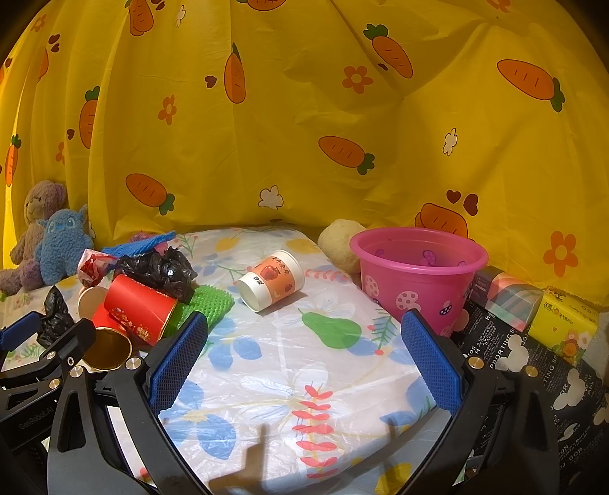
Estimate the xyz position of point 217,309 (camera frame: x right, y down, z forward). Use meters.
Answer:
(-0.116, 0.082, 0.299)

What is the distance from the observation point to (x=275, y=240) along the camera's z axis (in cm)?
53.7

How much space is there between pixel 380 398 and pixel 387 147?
632 millimetres

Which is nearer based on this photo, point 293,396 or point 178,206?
point 293,396

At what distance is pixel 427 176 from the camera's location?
0.527 m

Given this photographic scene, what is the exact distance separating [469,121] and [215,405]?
25.65 inches

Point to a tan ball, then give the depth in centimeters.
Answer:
(338, 245), 54.8 centimeters

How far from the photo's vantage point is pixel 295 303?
342 millimetres

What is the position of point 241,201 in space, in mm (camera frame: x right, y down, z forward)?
(-149, -117, 547)

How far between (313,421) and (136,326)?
0.694ft

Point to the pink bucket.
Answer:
[416,276]

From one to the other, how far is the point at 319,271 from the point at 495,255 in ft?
1.307

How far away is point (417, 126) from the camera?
52.1 cm

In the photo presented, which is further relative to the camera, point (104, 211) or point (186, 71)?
point (104, 211)

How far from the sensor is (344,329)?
28.5 centimetres

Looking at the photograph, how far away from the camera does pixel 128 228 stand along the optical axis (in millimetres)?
496

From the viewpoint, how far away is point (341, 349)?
9.97 inches

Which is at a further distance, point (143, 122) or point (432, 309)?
point (143, 122)

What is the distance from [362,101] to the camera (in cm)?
54.0

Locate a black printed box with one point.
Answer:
(547, 367)
